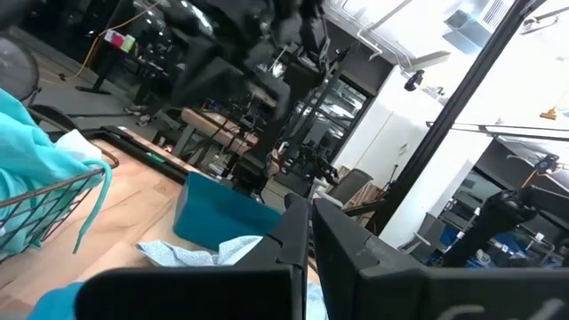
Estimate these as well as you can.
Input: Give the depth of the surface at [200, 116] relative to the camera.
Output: 211.0 centimeters.
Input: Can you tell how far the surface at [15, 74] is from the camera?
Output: 216.7 centimeters.
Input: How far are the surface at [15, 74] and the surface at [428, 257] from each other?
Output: 483.9 centimeters.
